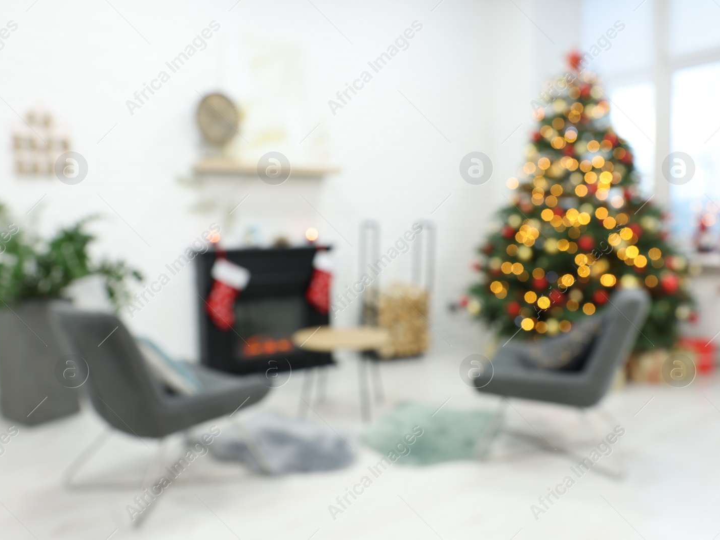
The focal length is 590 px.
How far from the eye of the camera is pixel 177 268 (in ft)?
14.1

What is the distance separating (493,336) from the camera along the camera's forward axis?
4797mm

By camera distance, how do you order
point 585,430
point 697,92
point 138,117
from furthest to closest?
point 697,92, point 138,117, point 585,430

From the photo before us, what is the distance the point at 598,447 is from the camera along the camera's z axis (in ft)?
9.97

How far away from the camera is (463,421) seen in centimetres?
341

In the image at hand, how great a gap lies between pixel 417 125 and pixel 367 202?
2.91 ft

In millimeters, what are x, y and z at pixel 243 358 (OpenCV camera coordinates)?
(-883, 669, 4482)

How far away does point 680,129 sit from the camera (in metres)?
4.91

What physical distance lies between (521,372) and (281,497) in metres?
1.29

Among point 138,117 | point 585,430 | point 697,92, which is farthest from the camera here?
point 697,92

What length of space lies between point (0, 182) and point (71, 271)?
80 cm

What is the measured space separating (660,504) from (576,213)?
89.5 inches

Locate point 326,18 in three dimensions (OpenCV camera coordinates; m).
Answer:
(-0.27, -2.03, 4.76)

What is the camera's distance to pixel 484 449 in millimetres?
3011

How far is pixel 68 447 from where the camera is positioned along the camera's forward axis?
3.16 meters

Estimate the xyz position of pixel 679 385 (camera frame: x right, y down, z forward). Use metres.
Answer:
(2.25, 0.81, 4.07)

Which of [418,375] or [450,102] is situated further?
[450,102]

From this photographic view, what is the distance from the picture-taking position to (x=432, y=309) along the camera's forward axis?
5511 millimetres

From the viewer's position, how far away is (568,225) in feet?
13.8

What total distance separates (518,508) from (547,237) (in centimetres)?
232

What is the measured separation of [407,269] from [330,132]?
55.4 inches

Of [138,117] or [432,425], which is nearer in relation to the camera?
[432,425]
